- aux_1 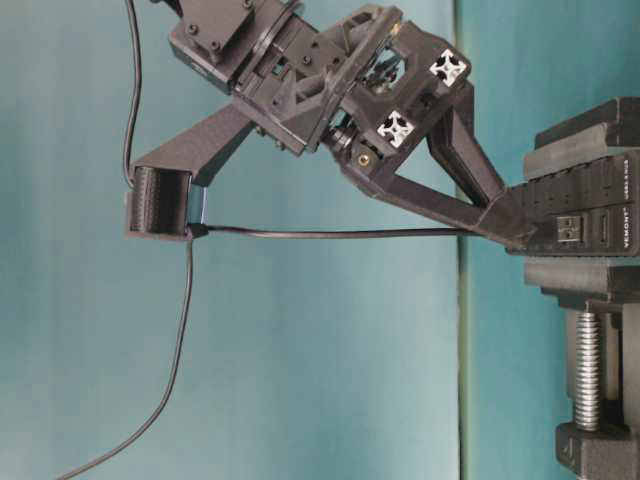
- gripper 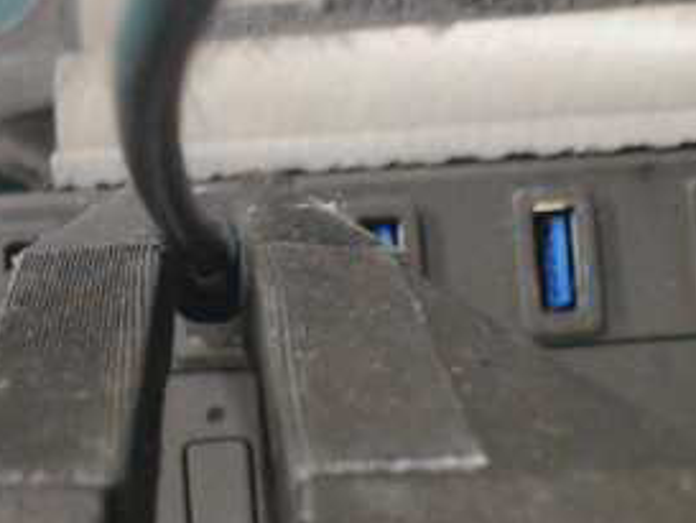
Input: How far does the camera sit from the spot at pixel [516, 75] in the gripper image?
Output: 0.202 m
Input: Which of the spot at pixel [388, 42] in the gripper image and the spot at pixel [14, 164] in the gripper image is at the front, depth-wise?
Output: the spot at pixel [388, 42] in the gripper image
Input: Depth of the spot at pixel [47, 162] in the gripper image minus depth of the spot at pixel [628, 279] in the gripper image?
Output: 0.037 m
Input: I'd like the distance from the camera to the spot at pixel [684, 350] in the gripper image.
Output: 0.199 m
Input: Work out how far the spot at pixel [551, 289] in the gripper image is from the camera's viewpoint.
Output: 0.200 m
